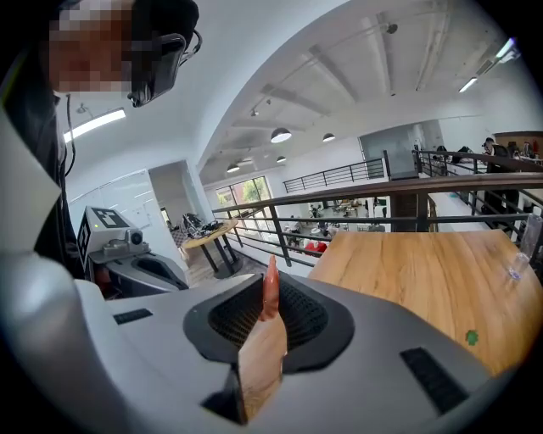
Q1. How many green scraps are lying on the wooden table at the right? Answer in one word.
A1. One

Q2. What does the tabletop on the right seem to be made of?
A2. It seems to be made of light brown wood.

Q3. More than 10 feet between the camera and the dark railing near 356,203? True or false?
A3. true

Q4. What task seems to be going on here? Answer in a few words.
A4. Unclear, perhaps tidying a table

